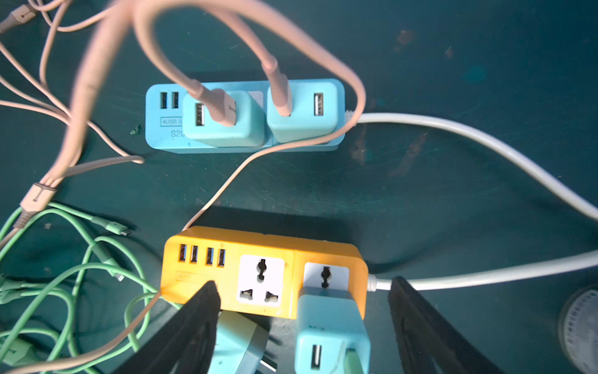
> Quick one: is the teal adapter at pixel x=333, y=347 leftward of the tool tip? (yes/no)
No
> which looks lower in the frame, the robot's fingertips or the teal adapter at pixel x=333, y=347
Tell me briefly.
The teal adapter at pixel x=333, y=347 is lower in the frame.
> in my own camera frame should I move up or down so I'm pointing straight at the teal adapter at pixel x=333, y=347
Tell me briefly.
Down.
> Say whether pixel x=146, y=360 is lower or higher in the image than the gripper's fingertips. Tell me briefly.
In the image, pixel x=146, y=360 appears lower than the gripper's fingertips.
